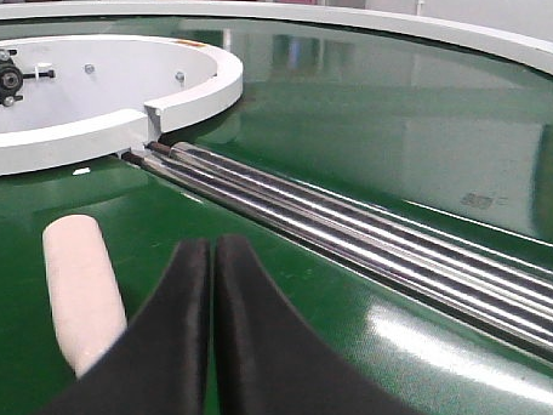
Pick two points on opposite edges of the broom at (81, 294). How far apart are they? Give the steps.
True size ≈ 3.9 cm
Edge pixels: (50, 303), (117, 284)
Size in the image = √((117 - 50)² + (303 - 284)²) = 70 px
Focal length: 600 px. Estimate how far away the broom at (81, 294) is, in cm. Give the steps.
Depth = focal length · true size / size in the image = 600 · 3.9 / 70 = 33.4 cm
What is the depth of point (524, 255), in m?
0.469
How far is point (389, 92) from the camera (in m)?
0.906
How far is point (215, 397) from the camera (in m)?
0.335
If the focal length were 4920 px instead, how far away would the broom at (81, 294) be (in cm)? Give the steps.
Depth = focal length · true size / size in the image = 4920 · 3.9 / 70 = 274.1 cm
